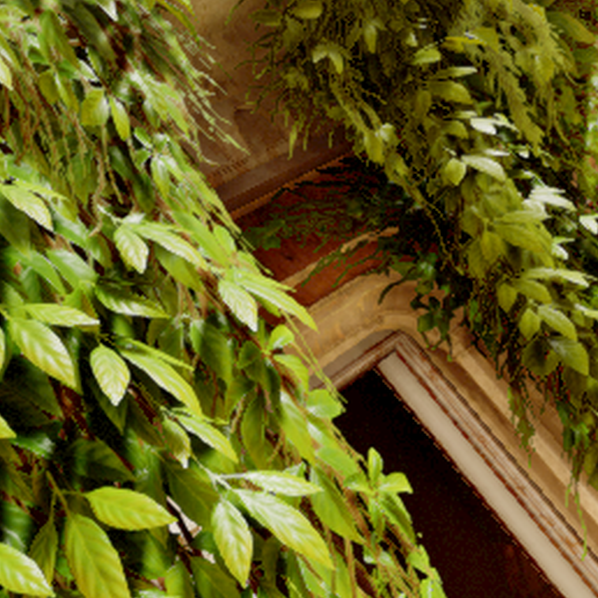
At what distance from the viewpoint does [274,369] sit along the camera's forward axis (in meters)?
1.91

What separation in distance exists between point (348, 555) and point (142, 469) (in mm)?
554

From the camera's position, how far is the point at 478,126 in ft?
8.86

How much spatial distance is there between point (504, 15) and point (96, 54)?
1.77 metres

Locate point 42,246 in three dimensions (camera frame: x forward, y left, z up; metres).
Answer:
(1.67, 0.61, 0.12)

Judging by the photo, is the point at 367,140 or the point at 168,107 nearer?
the point at 168,107

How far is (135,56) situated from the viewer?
195 cm

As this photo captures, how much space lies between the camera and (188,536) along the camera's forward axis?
1.63 meters

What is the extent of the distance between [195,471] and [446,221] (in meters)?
1.65

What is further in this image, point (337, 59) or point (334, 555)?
point (337, 59)

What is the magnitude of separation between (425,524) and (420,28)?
764 centimetres

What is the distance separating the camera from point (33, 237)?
1.66 metres

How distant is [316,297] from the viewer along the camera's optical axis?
2.62 metres

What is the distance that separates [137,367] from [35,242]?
1.25ft

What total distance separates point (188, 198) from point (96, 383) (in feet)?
2.04

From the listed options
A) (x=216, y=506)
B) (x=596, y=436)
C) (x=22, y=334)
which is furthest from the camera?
(x=596, y=436)

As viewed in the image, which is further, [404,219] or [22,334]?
[404,219]

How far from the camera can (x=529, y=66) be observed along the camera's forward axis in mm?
2997

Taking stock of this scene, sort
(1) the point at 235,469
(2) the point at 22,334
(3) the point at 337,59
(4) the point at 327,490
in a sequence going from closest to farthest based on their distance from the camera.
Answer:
(2) the point at 22,334
(1) the point at 235,469
(4) the point at 327,490
(3) the point at 337,59

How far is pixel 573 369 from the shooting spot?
275 cm

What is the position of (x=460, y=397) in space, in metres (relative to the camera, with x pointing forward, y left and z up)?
(2.98, -0.58, -0.36)

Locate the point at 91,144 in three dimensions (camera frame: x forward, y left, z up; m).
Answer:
(1.79, 0.53, 0.39)

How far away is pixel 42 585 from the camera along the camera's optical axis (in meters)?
1.35
